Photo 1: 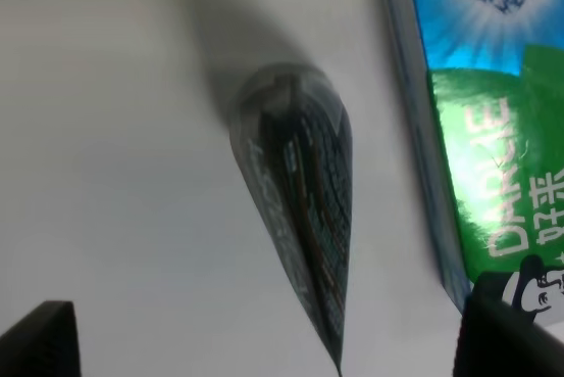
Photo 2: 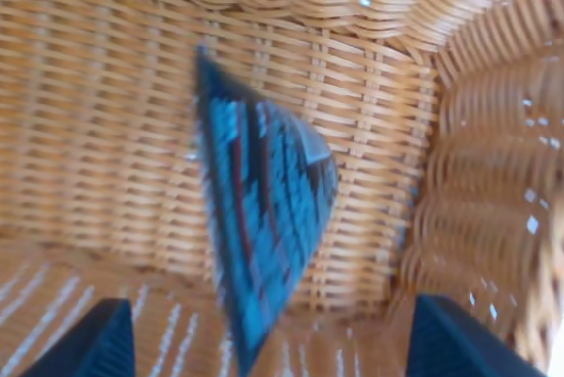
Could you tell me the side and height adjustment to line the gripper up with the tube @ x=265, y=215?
2 mm left and 5 mm up

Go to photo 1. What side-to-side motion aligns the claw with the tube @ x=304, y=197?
8 mm right

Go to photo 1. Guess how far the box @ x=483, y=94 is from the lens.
222 mm

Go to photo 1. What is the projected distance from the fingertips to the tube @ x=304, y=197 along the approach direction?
49 mm

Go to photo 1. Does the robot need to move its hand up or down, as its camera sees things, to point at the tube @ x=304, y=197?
up

